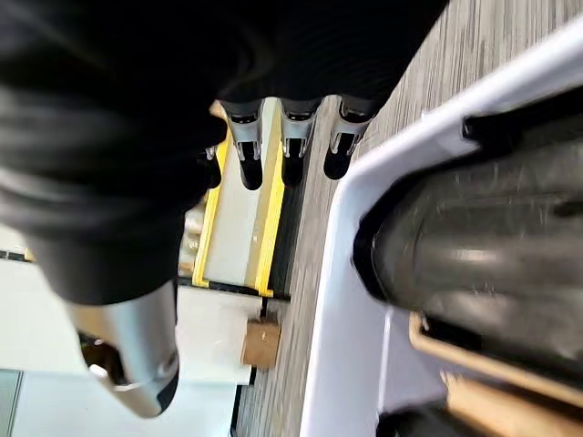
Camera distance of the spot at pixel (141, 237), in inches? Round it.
Depth: 3 inches.

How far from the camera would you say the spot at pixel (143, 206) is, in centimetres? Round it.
Approximately 7 centimetres.

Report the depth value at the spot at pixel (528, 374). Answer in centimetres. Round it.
About 17 centimetres from the camera.

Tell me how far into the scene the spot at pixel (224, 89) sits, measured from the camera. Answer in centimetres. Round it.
Approximately 7 centimetres.

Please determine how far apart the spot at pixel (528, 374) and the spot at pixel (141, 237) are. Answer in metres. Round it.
About 0.22 metres apart.

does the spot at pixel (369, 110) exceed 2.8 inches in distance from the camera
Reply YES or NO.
YES

